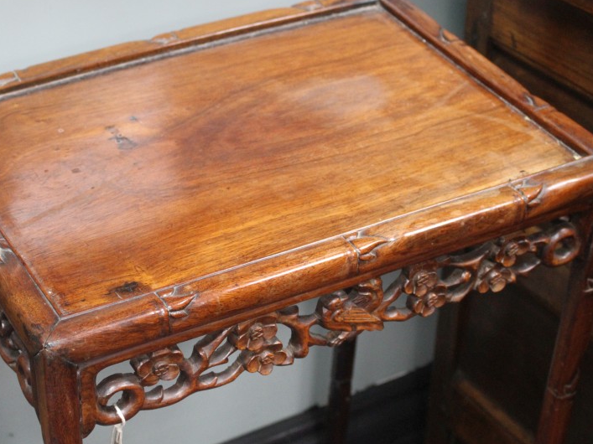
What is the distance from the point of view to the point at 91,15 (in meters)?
1.15

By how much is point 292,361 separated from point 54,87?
388mm

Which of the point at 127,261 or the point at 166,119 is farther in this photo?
the point at 166,119

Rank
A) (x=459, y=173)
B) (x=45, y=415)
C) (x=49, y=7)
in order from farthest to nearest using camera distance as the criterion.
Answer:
1. (x=49, y=7)
2. (x=459, y=173)
3. (x=45, y=415)

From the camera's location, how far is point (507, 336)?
4.68 ft

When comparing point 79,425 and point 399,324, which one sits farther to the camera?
point 399,324

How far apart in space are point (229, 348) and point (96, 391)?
121 mm

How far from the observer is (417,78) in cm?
106

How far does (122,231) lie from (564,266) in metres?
0.66

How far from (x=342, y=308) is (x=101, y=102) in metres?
0.33

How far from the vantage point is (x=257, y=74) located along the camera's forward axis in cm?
106

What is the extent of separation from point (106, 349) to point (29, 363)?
2.8 inches

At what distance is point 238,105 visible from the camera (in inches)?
39.8

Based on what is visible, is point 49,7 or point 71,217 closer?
point 71,217

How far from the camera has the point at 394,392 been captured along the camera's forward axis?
1.70 metres

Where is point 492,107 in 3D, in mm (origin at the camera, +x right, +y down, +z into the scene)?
(196, -115, 1022)

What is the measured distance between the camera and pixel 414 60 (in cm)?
109

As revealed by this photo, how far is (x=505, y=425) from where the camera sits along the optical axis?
146 centimetres

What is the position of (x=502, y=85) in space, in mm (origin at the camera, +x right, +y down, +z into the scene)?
(211, -139, 1044)

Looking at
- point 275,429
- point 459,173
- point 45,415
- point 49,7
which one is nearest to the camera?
point 45,415

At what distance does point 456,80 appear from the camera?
106 cm

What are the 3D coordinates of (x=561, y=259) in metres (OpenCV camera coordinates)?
(0.25, 0.04, 0.98)

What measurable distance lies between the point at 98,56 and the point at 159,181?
22cm
